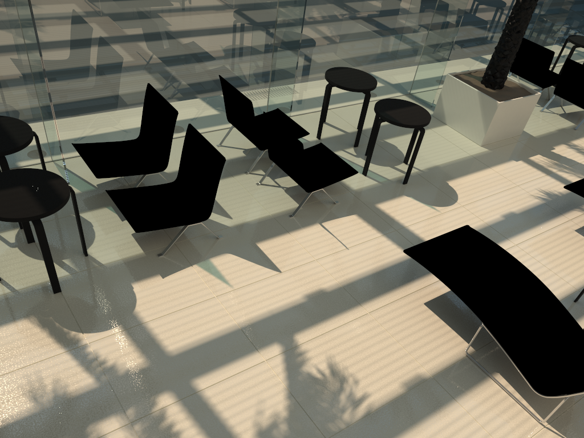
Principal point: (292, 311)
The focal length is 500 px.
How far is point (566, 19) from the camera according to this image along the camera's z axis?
28.0 feet

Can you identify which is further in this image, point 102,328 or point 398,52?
point 398,52

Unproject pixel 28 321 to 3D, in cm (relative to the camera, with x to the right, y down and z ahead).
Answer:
(-210, 8, 398)

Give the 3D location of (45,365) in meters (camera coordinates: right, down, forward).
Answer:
(-1.85, 0.40, 3.72)

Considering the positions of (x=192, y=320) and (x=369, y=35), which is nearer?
(x=192, y=320)

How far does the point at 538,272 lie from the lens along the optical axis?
5.35 m

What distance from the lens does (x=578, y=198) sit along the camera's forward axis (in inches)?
259

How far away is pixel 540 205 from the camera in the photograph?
20.8 ft

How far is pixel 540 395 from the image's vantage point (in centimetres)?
387

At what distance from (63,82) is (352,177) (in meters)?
3.34

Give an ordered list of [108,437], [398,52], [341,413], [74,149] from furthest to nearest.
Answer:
[398,52]
[74,149]
[341,413]
[108,437]

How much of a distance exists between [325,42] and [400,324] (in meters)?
4.27

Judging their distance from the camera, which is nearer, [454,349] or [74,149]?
[454,349]

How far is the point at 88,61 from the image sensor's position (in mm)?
5070

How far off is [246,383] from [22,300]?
6.58 feet

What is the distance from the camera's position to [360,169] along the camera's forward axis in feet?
20.8

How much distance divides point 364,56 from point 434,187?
2399mm

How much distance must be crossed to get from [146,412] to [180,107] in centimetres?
401

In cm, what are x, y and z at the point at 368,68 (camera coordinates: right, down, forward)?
(113, -358, 734)

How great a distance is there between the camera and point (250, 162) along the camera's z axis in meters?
6.08

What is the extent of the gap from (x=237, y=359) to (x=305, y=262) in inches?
55.5

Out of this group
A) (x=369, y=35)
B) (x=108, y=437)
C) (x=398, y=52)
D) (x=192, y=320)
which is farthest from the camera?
(x=398, y=52)

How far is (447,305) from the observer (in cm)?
479
